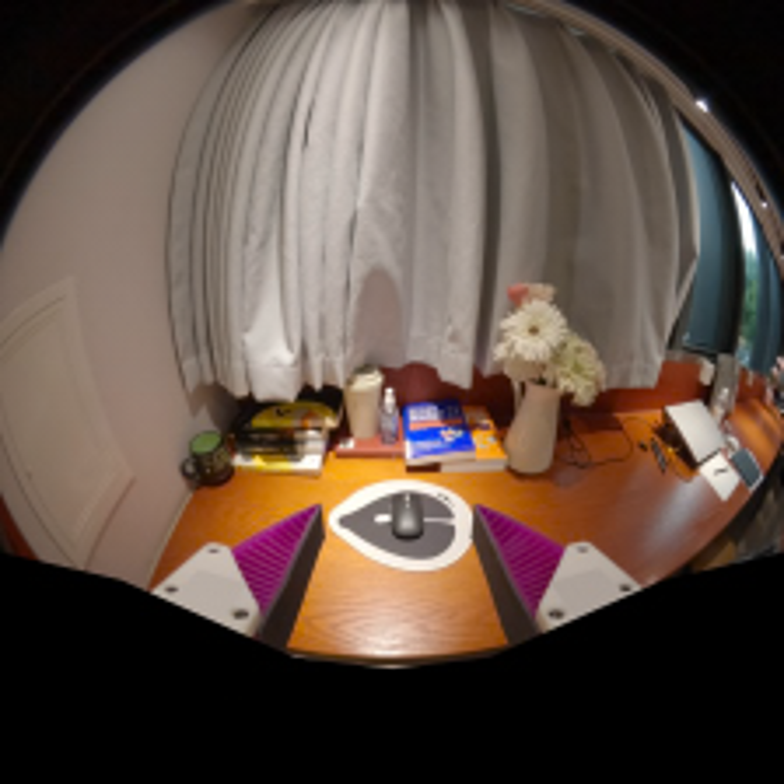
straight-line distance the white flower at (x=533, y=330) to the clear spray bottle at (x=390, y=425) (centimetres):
35.7
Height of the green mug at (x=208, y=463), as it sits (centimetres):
10.0
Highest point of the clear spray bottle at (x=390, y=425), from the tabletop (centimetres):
14.2
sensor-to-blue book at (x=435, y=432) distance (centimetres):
68.8
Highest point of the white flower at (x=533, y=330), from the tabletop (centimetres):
36.1
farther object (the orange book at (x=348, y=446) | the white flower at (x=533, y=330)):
orange book
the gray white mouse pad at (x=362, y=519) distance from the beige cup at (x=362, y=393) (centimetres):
25.9
